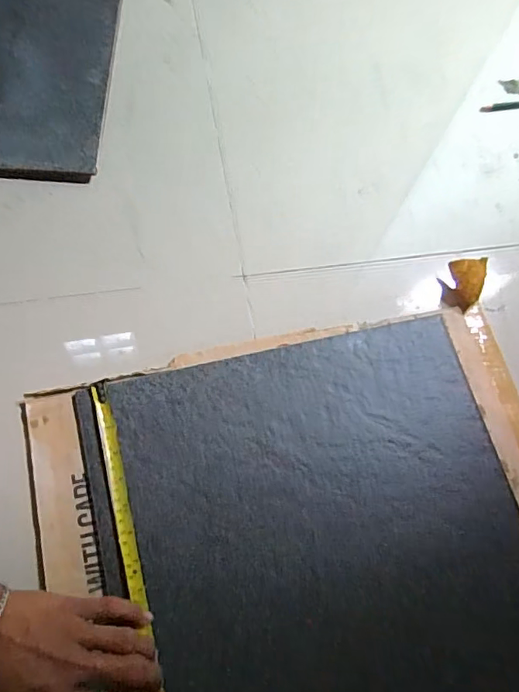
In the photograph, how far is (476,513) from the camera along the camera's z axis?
0.496 m

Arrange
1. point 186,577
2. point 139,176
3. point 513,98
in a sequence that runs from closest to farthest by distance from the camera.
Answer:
point 186,577 → point 139,176 → point 513,98

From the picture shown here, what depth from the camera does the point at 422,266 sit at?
2.006 ft

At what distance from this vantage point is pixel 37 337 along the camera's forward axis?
0.544 m

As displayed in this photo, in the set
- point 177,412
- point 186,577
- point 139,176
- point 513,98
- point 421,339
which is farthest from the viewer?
point 513,98

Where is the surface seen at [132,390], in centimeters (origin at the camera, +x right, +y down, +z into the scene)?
(-13.4, 4.9, 50.3)

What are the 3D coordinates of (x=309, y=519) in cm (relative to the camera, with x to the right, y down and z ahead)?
(4.3, 16.8, 47.4)

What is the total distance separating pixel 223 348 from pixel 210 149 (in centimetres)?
27.9

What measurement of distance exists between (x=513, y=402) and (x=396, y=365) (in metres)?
0.125

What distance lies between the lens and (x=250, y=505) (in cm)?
47.5

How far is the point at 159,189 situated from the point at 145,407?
10.92 inches

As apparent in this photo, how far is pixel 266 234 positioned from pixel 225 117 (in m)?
0.193

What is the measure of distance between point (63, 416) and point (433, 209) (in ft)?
1.605

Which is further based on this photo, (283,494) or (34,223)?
(34,223)

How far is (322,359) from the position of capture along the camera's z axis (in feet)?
1.772

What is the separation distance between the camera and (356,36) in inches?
30.07

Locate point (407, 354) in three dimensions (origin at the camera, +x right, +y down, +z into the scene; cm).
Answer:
(15.1, 1.4, 55.5)

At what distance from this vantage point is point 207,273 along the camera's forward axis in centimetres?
59.0

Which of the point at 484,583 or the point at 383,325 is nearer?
the point at 484,583

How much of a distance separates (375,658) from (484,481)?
19.7 cm

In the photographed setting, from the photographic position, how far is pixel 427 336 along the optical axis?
567mm

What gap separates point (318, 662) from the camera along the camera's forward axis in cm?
42.9

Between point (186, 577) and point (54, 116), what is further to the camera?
point (54, 116)
